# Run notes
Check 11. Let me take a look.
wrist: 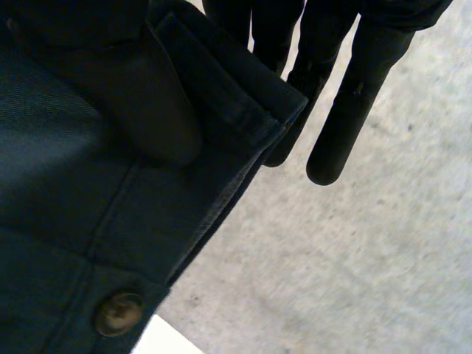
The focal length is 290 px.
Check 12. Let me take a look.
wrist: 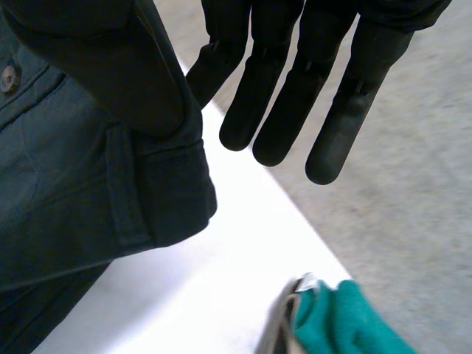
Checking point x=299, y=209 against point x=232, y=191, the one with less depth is point x=232, y=191.
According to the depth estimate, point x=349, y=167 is 0.635 m from the camera.
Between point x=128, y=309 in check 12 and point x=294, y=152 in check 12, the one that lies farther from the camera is point x=294, y=152 in check 12.
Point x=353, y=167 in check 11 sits 0.548 m from the camera.
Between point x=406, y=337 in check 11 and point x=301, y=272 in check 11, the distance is 0.208 m.
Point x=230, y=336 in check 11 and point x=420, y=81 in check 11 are 0.610 m apart.
